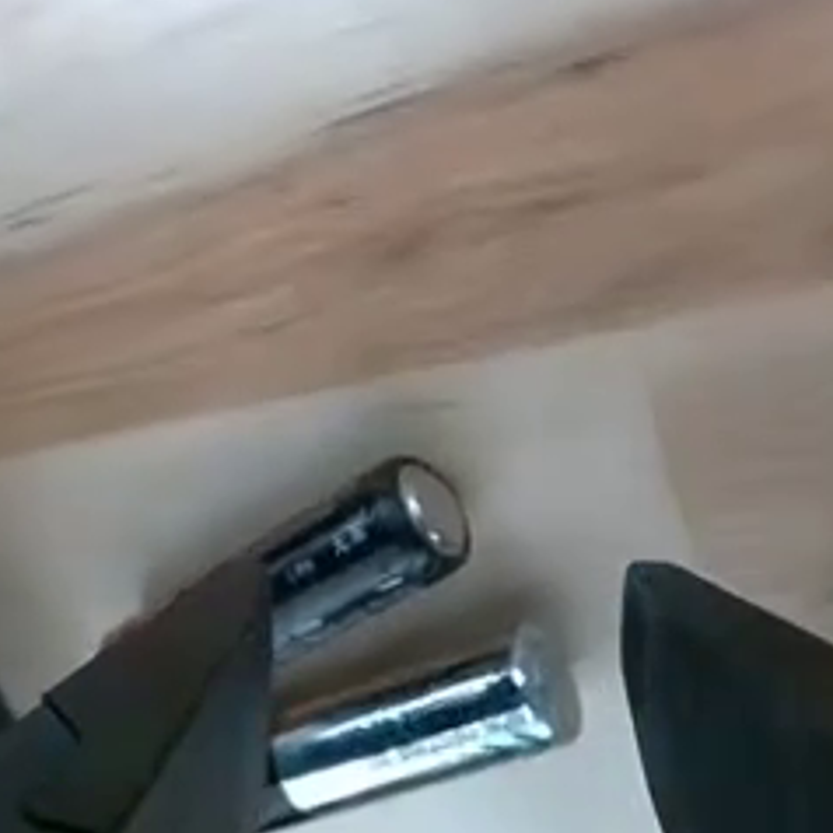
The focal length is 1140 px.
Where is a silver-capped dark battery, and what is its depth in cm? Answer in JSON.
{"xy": [383, 540], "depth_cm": 11.8}
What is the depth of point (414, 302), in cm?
11.3
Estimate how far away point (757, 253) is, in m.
0.100
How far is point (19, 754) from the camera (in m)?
0.067
